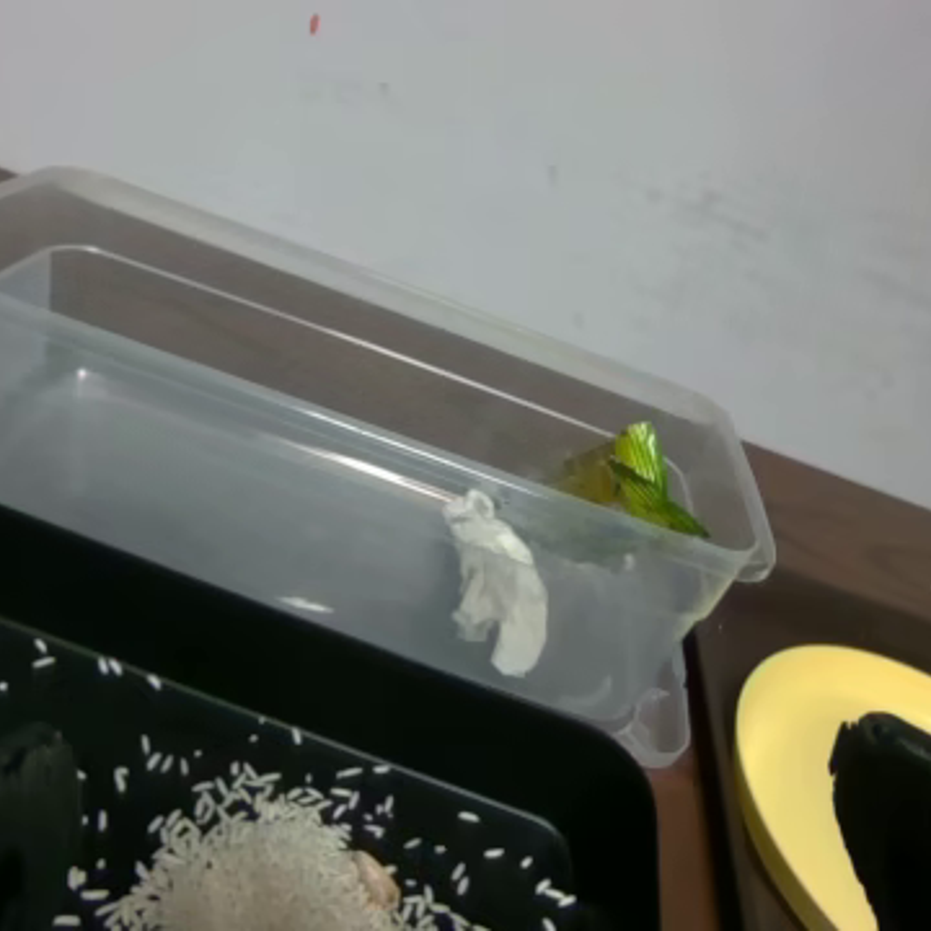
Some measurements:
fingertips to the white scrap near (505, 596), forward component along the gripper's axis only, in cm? The white scrap near (505, 596): 17.6 cm.
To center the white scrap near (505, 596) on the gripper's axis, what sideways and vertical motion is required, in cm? The sideways and vertical offset from the gripper's axis to the white scrap near (505, 596) is 1.9 cm right and 9.9 cm down.
